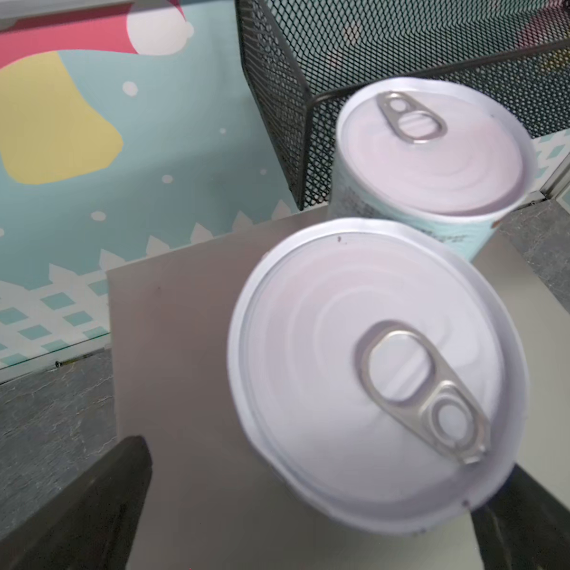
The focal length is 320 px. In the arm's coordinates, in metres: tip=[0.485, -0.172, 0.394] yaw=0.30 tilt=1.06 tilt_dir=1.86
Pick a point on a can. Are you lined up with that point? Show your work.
Can: at (435, 155)
Where the gripper would land if lowered vertically: (301, 459)
Gap right in the picture ≈ 0.051 m
Gap up in the picture ≈ 0.089 m
Picture right, in the arm's axes = (cos(yaw), sin(yaw)) = (cos(0.30), sin(0.30)) = (0.955, 0.296)
Picture up, in the arm's axes = (-sin(yaw), cos(yaw)) = (-0.296, 0.955)
Move = gap right * picture right + gap up * picture up = 0.051 * (0.955, 0.296) + 0.089 * (-0.296, 0.955) = (0.022, 0.100) m
Goal = tip + move = (0.485, -0.172) + (0.022, 0.100) = (0.507, -0.072) m
Distance to move = sqrt(0.022^2 + 0.100^2) = 0.102 m
Lined up (within 0.02 m)? 0.102 >= 0.02, so no
